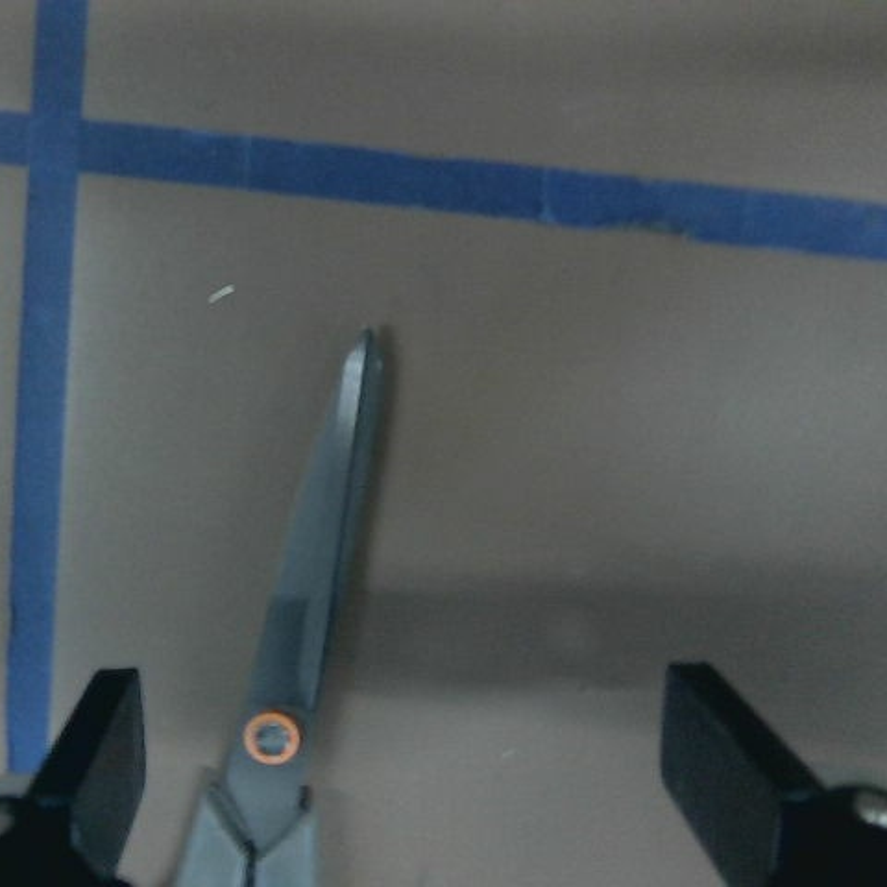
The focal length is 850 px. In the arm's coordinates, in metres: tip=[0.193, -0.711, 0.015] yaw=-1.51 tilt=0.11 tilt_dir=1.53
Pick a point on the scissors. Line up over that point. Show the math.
Scissors: at (322, 536)
Going straight down, the gripper lands at: (398, 725)
Error right in the picture ≈ -0.015 m
Error up in the picture ≈ 0.039 m
Picture right, in the arm's axes = (cos(yaw), sin(yaw)) = (cos(-1.51), sin(-1.51)) = (0.061, -0.998)
Picture up, in the arm's axes = (-sin(yaw), cos(yaw)) = (0.998, 0.061)
Move = error right * picture right + error up * picture up = -0.015 * (0.061, -0.998) + 0.039 * (0.998, 0.061) = (0.038, 0.017) m
New position = tip + move = (0.193, -0.711) + (0.038, 0.017) = (0.231, -0.694) m
Distance to move = sqrt(0.038^2 + 0.017^2) = 0.042 m
Lined up already (within 0.02 m)? 0.042 >= 0.02, so no
